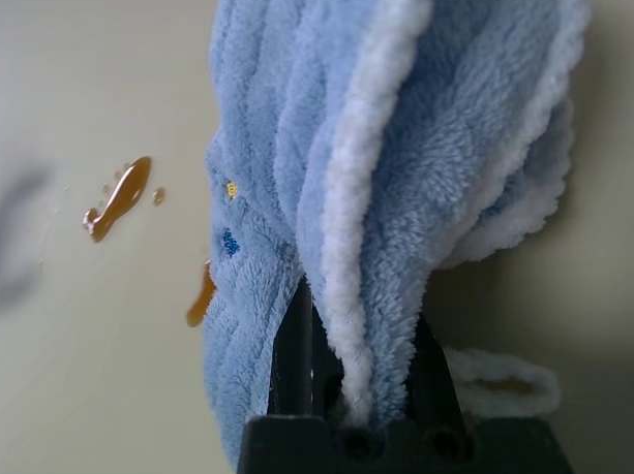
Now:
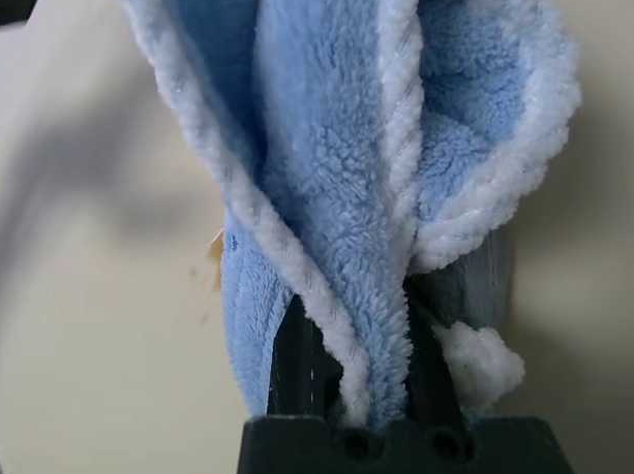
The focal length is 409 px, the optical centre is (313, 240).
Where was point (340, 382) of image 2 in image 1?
moved
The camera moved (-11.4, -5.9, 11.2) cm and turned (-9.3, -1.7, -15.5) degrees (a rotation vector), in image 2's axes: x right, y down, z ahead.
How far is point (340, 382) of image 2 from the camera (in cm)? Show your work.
Match in image 1: it moved, so can't triangulate
Depth by eye ≈ 7.1 cm
